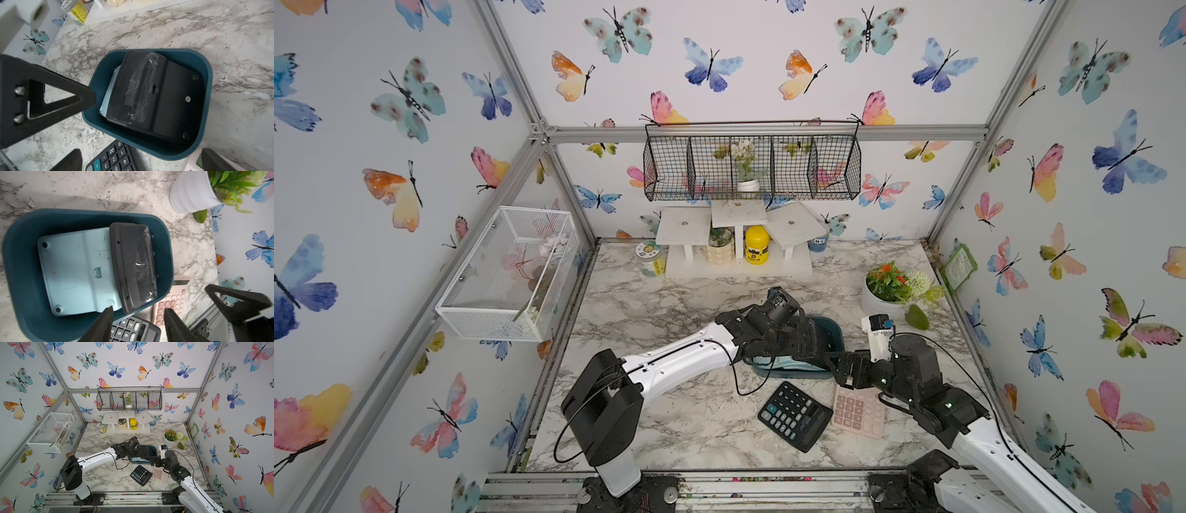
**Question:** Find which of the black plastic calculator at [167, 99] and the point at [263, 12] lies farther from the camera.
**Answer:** The point at [263, 12]

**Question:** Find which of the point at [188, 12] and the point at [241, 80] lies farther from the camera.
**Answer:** The point at [188, 12]

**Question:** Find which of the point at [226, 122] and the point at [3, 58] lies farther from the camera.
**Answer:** The point at [226, 122]

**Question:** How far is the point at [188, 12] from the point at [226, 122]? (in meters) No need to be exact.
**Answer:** ~0.26 meters

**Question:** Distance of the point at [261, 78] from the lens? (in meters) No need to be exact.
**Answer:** ~0.20 meters

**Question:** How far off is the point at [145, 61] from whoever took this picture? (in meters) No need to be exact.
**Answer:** ~0.20 meters

